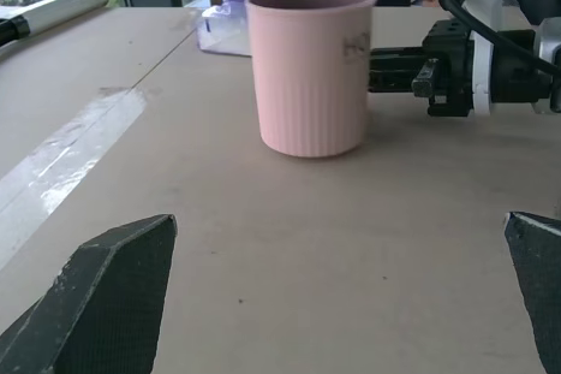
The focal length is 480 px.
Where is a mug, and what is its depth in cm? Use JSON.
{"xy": [310, 67], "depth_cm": 28.3}
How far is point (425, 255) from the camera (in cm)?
24.5
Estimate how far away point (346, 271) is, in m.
0.237
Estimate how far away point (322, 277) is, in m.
0.233
